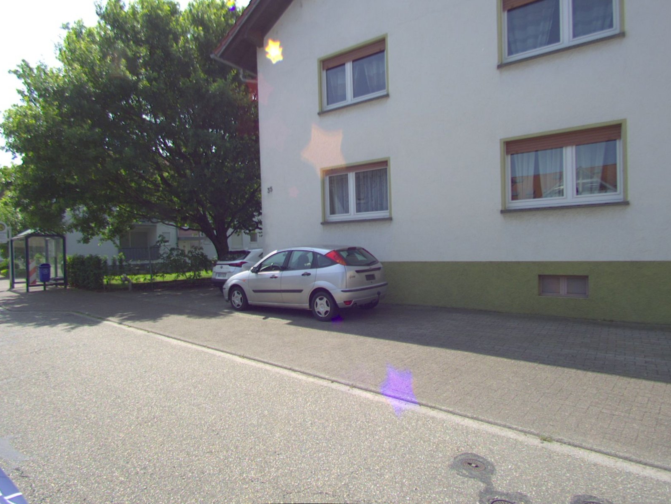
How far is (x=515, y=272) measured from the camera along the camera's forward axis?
8.28m

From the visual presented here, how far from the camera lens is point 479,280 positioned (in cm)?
863

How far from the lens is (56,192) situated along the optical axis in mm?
14896

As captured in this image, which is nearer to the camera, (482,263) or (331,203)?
(482,263)

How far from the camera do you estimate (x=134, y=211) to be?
63.9ft

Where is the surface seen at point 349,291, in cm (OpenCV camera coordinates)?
(25, 73, 787)

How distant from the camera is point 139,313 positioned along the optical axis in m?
10.1

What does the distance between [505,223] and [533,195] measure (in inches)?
31.7

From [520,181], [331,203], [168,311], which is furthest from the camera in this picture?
[331,203]

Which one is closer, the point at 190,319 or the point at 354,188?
the point at 190,319

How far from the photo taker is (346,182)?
1087 centimetres

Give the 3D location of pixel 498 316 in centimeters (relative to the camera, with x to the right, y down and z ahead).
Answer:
(310, 120, 819)

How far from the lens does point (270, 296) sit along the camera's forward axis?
8.95 m

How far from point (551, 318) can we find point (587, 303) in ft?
2.06

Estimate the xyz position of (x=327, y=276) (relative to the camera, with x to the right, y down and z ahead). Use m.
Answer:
(-0.15, 0.46, 8.01)

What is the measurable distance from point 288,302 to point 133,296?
7857mm

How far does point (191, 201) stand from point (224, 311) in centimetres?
1025

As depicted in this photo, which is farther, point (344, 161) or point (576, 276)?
point (344, 161)

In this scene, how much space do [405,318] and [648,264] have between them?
4.02 m

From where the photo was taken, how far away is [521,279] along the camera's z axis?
26.9 ft

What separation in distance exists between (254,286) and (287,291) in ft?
3.43

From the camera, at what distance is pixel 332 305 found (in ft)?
26.2

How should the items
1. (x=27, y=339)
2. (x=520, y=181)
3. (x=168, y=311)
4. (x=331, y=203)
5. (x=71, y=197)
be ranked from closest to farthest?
(x=27, y=339) → (x=520, y=181) → (x=168, y=311) → (x=331, y=203) → (x=71, y=197)
